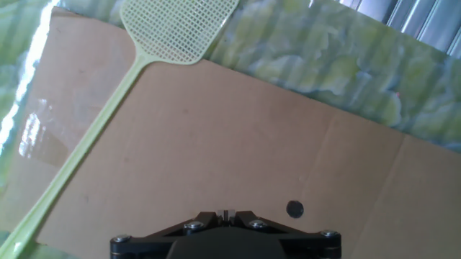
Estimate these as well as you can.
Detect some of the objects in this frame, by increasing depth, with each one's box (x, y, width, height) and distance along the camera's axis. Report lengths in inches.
- brown cardboard sheet: [0, 11, 461, 248], 15.4 in
- black round disc: [286, 201, 18, 18], 15.7 in

